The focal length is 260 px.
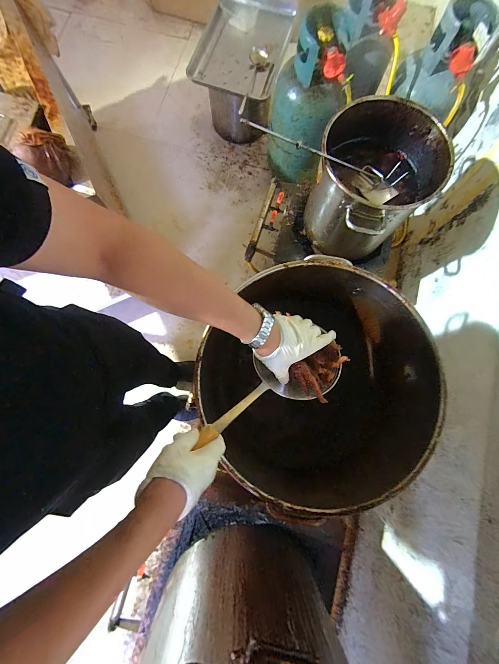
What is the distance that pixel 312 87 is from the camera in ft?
3.286

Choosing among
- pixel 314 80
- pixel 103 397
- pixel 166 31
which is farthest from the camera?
pixel 166 31

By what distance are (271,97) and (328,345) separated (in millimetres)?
1245

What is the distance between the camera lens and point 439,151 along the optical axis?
0.766m

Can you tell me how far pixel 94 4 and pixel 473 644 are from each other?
10.818 ft

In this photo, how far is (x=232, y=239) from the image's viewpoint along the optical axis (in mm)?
1430

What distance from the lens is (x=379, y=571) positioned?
0.983m

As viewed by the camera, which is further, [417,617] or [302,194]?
[302,194]

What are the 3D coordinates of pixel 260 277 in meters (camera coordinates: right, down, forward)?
(0.022, -0.109, 0.524)

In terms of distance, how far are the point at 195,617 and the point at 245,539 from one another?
217 mm

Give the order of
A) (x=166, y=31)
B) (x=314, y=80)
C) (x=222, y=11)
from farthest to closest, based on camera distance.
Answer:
(x=166, y=31) > (x=222, y=11) > (x=314, y=80)

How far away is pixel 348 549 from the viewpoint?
1.181 meters

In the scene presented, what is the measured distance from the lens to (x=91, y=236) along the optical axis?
0.883 feet

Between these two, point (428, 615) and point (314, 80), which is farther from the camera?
point (314, 80)

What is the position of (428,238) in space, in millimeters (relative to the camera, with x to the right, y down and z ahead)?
(837, -438, 1226)

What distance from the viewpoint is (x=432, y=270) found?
3.707 ft

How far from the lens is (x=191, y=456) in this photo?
1.150 feet

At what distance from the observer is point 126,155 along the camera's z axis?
61.71 inches

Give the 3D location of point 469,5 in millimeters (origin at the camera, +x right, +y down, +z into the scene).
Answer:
(779, -1158, 929)

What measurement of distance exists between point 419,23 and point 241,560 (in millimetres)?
3093

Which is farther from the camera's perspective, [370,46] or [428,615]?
[370,46]

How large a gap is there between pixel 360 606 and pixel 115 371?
1.294m

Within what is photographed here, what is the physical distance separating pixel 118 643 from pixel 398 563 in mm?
1307
